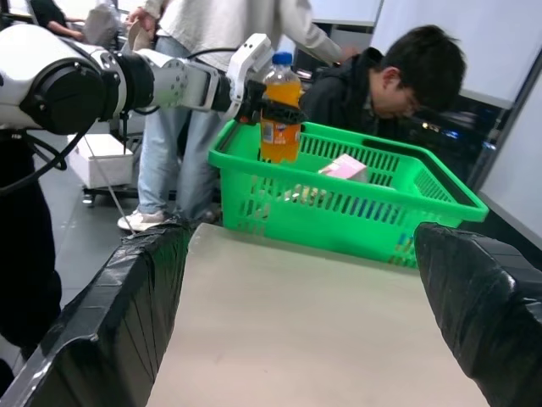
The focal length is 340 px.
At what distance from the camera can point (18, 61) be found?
26.0cm

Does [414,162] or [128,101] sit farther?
[414,162]

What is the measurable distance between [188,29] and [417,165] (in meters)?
0.860

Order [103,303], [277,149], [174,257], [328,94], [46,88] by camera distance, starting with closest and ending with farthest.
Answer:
[103,303] < [174,257] < [46,88] < [277,149] < [328,94]

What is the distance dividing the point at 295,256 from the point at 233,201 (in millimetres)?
130

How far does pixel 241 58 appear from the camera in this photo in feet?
1.507

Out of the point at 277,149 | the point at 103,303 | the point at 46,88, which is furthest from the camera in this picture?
the point at 277,149

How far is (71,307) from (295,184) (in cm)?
45.0

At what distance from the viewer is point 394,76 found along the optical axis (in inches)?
38.42

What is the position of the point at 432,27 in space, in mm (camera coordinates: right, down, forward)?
(447, -485, 902)

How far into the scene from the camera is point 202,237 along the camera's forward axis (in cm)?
51.6

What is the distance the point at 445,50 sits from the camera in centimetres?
88.3

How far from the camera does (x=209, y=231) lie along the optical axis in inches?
21.10

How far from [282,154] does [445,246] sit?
0.519 m

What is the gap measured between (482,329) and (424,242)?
0.032 m

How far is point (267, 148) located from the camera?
1.938 feet

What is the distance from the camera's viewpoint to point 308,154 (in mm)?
753

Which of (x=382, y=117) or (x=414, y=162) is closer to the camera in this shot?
(x=414, y=162)

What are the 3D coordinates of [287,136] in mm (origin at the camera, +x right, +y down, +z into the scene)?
(33, -116, 570)

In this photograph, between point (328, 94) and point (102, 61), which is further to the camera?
point (328, 94)

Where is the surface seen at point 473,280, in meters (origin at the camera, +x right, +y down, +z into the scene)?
(0.045, 0.016, 0.073)

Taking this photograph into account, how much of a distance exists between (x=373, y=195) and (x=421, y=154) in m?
0.316

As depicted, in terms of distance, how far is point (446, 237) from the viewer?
0.085 meters
